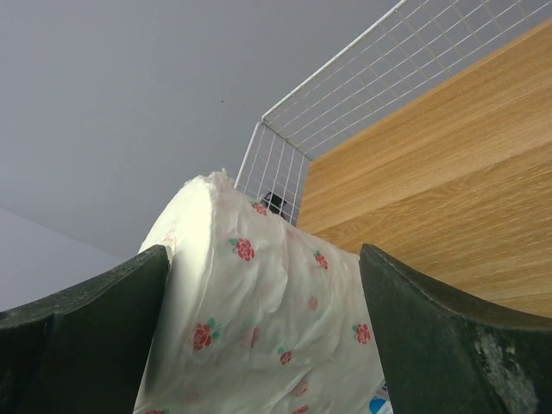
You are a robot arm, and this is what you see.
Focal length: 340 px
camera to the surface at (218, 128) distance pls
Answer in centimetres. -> Roughly 53.3 centimetres from the viewpoint.
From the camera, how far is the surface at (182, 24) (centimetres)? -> Around 41.7 centimetres.
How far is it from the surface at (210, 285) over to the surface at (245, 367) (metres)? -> Roughly 0.039 metres in a straight line.
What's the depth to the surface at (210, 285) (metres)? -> About 0.112 metres.
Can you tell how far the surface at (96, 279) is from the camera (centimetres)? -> Its depth is about 10.3 centimetres.
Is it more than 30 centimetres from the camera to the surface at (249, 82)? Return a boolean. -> true
